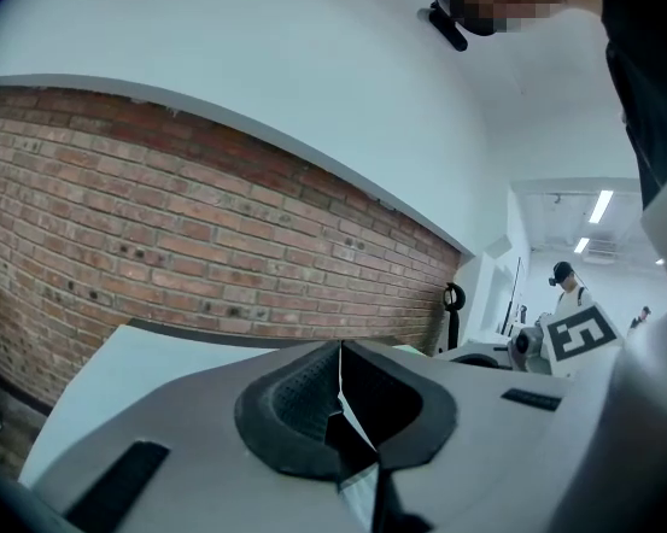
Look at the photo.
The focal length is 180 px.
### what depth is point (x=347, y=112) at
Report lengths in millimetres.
I'd estimate 518 millimetres.

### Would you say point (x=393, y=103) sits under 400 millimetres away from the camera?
no

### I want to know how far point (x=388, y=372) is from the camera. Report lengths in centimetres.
It's 7.4 centimetres away.

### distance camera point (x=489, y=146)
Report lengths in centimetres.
About 120.9 centimetres from the camera.

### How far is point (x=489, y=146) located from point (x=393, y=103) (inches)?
Somewhere around 56.8 inches.

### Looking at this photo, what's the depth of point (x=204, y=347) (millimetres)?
Its depth is about 459 millimetres.

